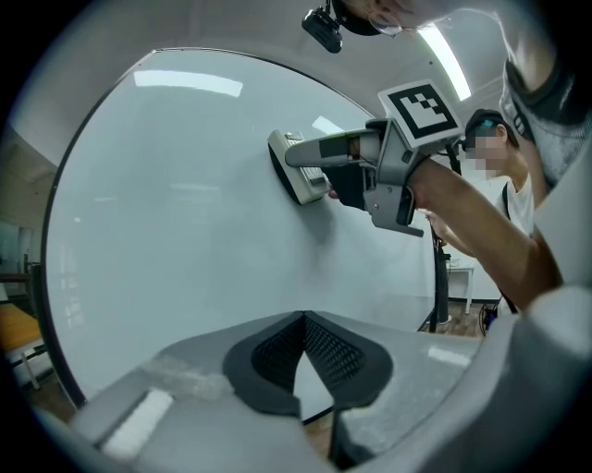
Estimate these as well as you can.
From this vantage point, how far off is point (225,131)?
Answer:
176 mm.
Could you check which is nearer to the camera, point (329,257) or the eraser at pixel (299,183)?
Answer:
The eraser at pixel (299,183).
distance the eraser at pixel (299,183) and point (314,143)
Answer:
52 mm.
From this vantage point, how far off is point (201,307)?
Answer:
125 mm.
From where this photo was taken, how far away is point (343,303)?
Answer:
215 mm.
From the viewpoint of this shot, is point (291,357) under 40 mm away? Return a boolean.
Answer:
False
How far away does point (314,143) sit from the point where this was shot?
Answer:
131 mm.
